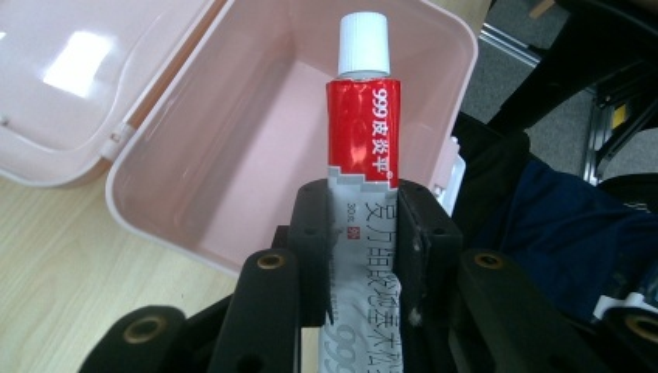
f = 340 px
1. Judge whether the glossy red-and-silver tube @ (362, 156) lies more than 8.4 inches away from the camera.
no
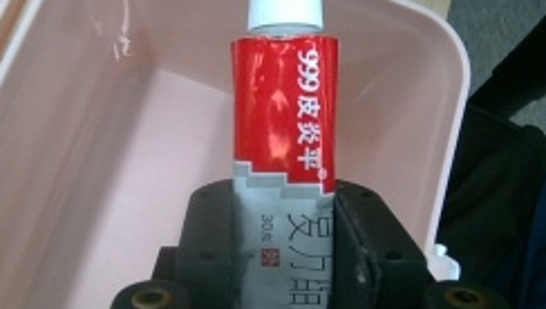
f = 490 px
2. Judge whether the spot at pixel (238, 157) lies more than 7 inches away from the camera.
no
